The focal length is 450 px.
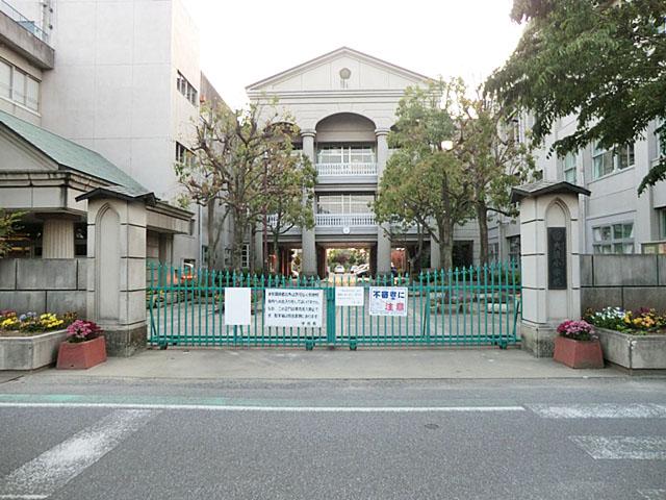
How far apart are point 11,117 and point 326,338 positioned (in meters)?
17.3

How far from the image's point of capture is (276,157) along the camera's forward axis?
20156mm

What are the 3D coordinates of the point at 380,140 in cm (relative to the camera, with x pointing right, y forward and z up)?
(337, 3200, 782)

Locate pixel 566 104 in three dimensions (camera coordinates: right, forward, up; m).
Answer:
(5.08, 9.77, 3.16)

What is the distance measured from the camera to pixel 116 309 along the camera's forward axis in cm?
872

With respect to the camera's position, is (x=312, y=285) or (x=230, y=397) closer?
(x=230, y=397)

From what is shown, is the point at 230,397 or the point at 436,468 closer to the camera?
the point at 436,468

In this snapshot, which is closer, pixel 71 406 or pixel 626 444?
pixel 626 444

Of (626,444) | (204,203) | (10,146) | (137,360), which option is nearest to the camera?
(626,444)

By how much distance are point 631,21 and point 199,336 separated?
11.0 meters

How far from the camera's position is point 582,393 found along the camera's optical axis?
626 cm

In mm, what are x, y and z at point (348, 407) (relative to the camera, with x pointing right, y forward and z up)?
(189, 5633, -1977)

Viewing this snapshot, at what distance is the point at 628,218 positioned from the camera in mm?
18703

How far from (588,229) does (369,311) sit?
1749 centimetres

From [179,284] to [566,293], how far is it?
25.2ft

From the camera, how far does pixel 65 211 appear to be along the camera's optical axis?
15461 millimetres

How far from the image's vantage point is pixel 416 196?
20969mm

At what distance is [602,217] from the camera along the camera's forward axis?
20.6m

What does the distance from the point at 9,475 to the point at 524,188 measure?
9.00 meters

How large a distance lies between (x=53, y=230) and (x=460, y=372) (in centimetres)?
1569

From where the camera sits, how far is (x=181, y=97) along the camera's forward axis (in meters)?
24.4

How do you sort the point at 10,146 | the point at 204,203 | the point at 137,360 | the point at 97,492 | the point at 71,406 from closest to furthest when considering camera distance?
the point at 97,492 < the point at 71,406 < the point at 137,360 < the point at 10,146 < the point at 204,203

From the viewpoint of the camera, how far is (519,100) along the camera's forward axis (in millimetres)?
10148
